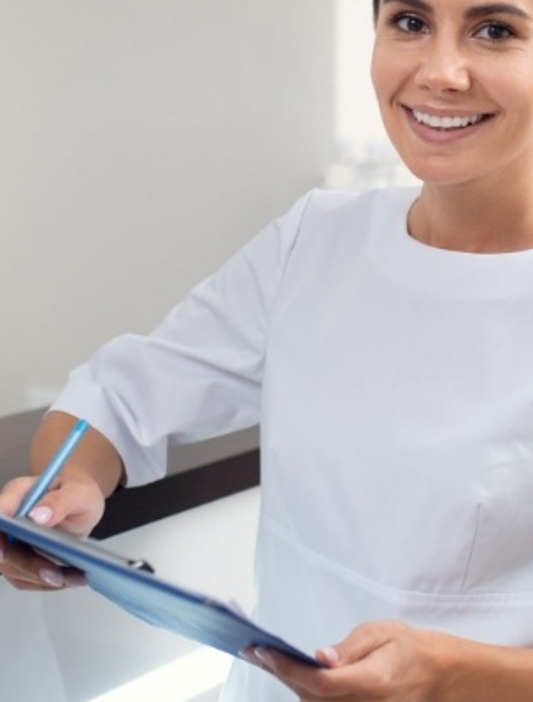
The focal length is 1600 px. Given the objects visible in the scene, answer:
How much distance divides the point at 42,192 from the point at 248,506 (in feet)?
4.94

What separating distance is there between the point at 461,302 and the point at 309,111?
1661mm

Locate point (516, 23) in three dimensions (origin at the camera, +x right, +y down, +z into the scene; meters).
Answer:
(0.19, -0.25, 1.18)

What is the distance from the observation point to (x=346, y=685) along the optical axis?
3.38 ft

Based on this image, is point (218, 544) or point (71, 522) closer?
point (71, 522)

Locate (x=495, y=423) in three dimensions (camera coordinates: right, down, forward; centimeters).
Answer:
(17, 5, 120)

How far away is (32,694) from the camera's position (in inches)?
66.0

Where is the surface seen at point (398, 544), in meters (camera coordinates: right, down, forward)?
(0.10, 0.15, 1.22)

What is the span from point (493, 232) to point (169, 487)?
612 mm

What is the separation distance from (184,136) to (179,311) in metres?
1.62

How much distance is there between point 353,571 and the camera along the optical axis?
1.26m

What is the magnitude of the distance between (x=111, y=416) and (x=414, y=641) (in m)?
0.46

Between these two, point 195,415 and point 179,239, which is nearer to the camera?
point 195,415

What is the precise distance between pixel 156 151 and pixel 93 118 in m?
0.18

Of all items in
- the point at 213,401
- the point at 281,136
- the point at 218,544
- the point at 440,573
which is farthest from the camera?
the point at 281,136

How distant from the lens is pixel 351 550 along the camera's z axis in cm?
126

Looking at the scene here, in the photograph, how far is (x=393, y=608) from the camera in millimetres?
1225

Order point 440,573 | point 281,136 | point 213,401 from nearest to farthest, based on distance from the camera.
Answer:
point 440,573, point 213,401, point 281,136

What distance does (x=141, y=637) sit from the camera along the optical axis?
182 centimetres

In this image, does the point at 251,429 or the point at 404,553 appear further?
the point at 251,429

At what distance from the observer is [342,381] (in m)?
1.30

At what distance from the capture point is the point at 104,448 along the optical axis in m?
1.45

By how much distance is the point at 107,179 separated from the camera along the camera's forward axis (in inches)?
126
